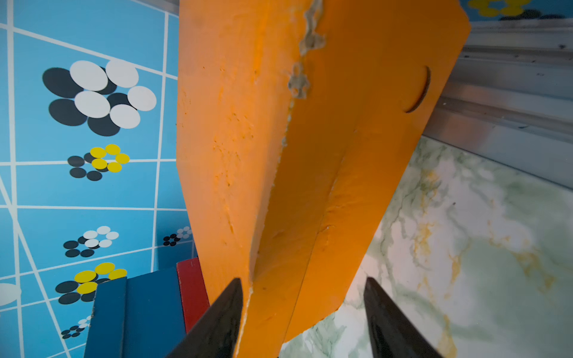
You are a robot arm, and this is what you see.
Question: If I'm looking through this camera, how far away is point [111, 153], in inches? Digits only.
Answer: 15.3

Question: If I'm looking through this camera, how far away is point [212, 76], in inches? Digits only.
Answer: 5.3

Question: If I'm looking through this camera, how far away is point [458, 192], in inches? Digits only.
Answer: 5.1

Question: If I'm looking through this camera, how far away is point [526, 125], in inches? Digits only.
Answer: 4.4

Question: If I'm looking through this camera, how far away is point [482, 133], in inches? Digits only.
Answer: 4.9

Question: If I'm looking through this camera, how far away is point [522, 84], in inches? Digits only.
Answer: 4.6

